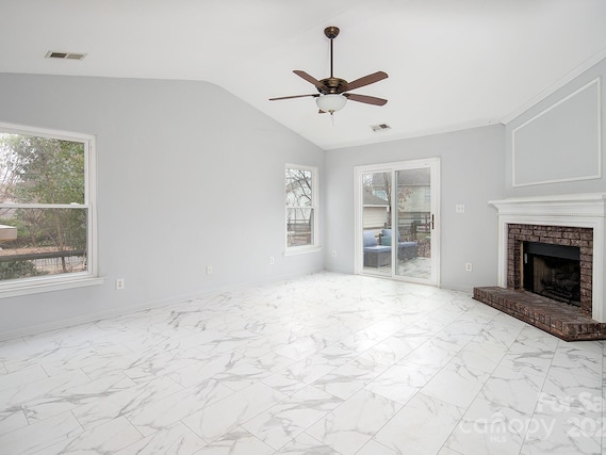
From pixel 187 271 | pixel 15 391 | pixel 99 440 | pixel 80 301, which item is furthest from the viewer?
pixel 187 271

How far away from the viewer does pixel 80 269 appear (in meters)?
3.94

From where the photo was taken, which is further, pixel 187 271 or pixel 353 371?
pixel 187 271

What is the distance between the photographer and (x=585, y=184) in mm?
3367

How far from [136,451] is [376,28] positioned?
12.4 ft

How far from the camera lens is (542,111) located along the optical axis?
3913 mm

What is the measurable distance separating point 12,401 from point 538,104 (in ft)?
18.3

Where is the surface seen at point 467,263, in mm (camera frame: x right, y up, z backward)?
(2424, -534, -5098)

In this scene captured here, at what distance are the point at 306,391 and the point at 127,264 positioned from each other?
2.91m

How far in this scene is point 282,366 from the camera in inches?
109

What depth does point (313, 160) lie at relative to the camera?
6693 millimetres

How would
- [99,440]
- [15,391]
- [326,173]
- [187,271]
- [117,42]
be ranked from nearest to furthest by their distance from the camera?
[99,440] < [15,391] < [117,42] < [187,271] < [326,173]

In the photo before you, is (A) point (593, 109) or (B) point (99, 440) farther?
(A) point (593, 109)

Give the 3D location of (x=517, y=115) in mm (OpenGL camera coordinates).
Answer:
(2722, 1421, -4379)

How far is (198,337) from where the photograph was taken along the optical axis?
3414mm

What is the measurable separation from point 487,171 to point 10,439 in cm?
548

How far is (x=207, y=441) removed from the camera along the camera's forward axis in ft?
6.12

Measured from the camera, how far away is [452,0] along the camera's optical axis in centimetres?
277

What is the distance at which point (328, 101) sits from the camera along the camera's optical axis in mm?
3318

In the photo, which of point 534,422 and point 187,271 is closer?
point 534,422

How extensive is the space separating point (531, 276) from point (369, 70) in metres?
3.27

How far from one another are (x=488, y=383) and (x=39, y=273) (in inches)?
169

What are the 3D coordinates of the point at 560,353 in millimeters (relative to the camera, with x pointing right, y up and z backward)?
(2178, -1061, -2907)
